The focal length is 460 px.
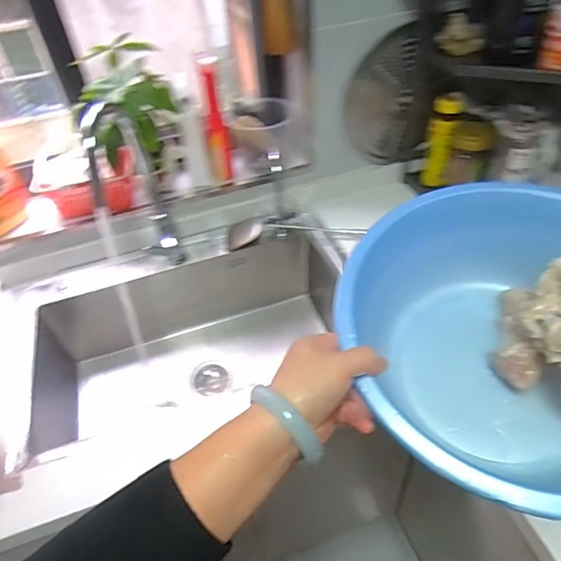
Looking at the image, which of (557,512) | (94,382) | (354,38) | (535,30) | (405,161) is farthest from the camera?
(405,161)

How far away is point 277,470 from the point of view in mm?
323

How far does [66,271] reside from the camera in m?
1.134

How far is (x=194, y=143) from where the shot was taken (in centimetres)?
105.2

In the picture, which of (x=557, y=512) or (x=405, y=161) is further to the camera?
(x=405, y=161)

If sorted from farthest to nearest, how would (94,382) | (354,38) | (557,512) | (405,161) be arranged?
(405,161) → (94,382) → (354,38) → (557,512)

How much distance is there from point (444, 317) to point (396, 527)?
108.1 cm

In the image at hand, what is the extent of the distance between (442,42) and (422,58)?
4.9 cm

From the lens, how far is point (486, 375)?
48.6 cm

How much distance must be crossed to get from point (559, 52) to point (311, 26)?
468 millimetres

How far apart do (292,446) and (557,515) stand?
0.183 m

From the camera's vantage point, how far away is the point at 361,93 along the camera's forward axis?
1.083 metres

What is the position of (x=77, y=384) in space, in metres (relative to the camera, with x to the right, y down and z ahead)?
(-0.492, 0.253, 1.117)

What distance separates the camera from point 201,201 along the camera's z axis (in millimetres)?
1135

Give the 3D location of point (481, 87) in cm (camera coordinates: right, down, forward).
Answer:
(47.8, -45.9, 109.2)

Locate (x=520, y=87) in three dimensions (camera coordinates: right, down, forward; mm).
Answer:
(538, -433, 1029)

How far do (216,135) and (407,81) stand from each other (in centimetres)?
45.6

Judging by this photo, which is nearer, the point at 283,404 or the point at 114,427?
the point at 283,404

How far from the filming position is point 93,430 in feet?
3.378

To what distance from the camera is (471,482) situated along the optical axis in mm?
327

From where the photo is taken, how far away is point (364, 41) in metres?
0.987

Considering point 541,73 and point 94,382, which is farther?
point 94,382

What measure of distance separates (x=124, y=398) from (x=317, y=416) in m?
0.844
